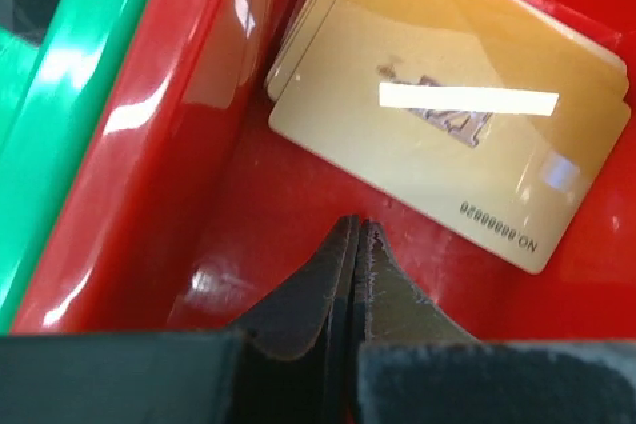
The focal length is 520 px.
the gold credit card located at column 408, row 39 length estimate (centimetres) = 8.5
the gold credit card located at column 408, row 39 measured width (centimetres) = 5.8
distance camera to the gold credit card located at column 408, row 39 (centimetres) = 13.5
